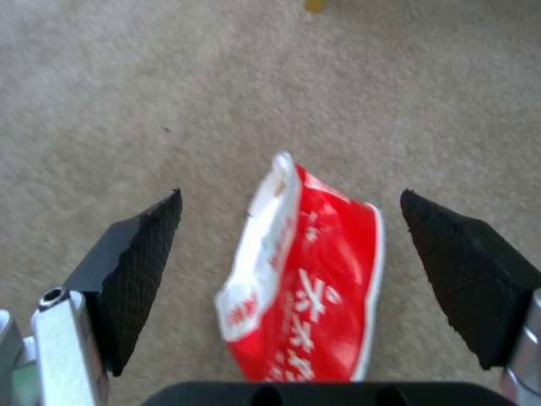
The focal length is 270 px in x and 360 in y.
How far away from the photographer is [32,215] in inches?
8.03

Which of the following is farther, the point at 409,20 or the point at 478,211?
the point at 409,20

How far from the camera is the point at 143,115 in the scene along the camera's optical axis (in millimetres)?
259

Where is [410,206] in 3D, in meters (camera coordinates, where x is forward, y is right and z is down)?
(0.113, 0.058, 0.001)

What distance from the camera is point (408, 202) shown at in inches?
4.53

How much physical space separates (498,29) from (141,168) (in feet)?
1.706

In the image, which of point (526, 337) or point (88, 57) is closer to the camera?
point (526, 337)

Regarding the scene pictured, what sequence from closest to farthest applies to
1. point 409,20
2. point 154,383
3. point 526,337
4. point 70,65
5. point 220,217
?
1. point 526,337
2. point 154,383
3. point 220,217
4. point 70,65
5. point 409,20

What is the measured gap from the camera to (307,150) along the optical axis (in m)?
0.261

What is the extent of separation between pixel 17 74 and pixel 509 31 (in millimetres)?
633

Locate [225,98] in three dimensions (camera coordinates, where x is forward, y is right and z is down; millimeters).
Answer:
(281, -47, -79)

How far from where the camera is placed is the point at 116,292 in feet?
0.259

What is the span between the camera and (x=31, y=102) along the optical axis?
25.1 cm

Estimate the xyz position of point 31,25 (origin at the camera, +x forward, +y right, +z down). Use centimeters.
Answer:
(30.2, -26.3, -14.5)

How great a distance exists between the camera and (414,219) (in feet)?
0.363

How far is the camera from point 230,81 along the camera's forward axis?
29.4 centimetres

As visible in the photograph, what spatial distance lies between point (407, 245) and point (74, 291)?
225 millimetres

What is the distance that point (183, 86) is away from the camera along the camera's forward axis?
0.283 m

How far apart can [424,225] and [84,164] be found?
249 mm

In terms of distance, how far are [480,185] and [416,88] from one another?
113 mm

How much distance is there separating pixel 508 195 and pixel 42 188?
1.343ft

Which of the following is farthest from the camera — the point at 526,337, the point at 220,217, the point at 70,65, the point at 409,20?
the point at 409,20
